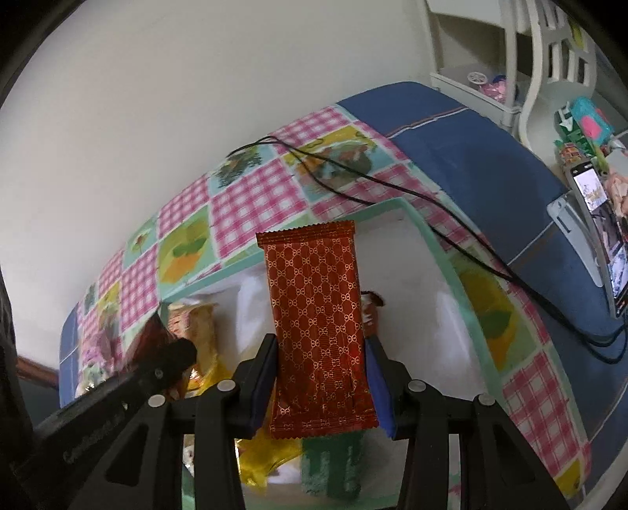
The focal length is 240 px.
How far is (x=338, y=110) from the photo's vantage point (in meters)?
0.332

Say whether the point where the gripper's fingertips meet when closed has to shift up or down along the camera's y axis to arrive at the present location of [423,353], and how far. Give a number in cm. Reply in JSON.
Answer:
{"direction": "down", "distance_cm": 2.3}

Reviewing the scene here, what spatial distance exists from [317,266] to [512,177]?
0.870 ft

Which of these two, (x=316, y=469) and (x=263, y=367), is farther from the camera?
(x=316, y=469)

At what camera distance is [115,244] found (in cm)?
39.1

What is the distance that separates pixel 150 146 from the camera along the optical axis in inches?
11.90

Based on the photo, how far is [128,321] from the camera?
299mm

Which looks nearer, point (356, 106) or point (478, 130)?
point (478, 130)

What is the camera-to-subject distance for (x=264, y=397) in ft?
0.275

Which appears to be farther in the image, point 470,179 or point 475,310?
point 470,179

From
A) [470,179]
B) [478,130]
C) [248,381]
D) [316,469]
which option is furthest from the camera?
[478,130]

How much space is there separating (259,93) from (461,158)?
1.076 ft

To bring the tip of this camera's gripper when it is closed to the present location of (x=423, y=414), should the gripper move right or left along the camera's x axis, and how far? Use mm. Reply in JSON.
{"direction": "right", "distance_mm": 32}

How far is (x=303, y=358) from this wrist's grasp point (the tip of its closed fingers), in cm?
1.7

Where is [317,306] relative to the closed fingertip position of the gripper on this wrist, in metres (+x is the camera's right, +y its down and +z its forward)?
(-0.001, -0.022, -0.010)

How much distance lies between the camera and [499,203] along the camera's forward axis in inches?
7.60

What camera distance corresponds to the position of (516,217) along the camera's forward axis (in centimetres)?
18.1

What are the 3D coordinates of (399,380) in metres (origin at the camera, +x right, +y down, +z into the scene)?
(0.030, 0.039, 0.081)

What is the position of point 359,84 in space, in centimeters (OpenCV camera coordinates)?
(7.8, -35.9, 34.3)

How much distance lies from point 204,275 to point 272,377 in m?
0.216

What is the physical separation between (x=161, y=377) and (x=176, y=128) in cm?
40.0

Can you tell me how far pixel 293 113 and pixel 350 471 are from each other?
0.486m

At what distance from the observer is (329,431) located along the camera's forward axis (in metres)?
0.103

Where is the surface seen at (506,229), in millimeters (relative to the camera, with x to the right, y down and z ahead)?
(185, -46, 181)

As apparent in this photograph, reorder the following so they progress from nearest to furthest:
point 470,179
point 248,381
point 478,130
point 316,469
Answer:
1. point 248,381
2. point 316,469
3. point 470,179
4. point 478,130

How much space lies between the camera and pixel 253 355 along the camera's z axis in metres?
0.212

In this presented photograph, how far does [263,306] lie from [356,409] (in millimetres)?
146
